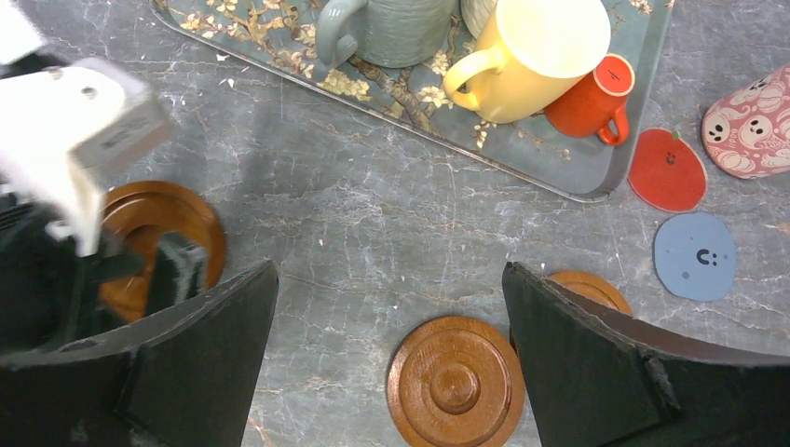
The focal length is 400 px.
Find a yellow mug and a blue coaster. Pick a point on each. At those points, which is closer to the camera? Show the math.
Yellow mug: at (541, 46), depth ~ 26.5 cm
Blue coaster: at (695, 244), depth ~ 37.1 cm
Comparison: 26.5 < 37.1
Closer: yellow mug
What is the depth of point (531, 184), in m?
0.362
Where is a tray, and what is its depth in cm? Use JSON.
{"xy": [259, 30], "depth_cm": 35.3}
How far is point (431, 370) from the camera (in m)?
0.312
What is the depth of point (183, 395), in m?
0.084
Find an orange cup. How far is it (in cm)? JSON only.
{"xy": [591, 106], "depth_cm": 33.3}
